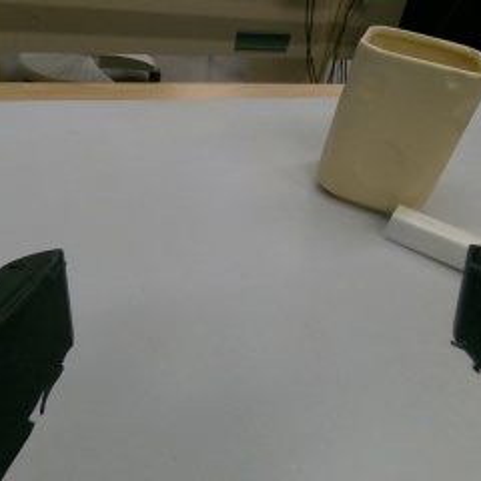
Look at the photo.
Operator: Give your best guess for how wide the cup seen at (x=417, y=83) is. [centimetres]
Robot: I'd say 8.0 centimetres.
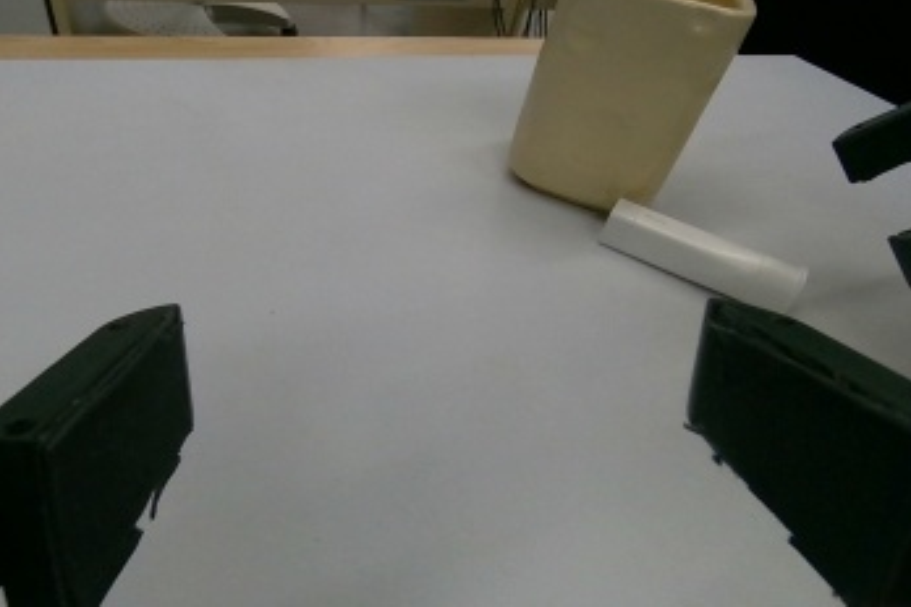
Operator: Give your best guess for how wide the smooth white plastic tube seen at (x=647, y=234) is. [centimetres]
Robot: I'd say 2.2 centimetres.
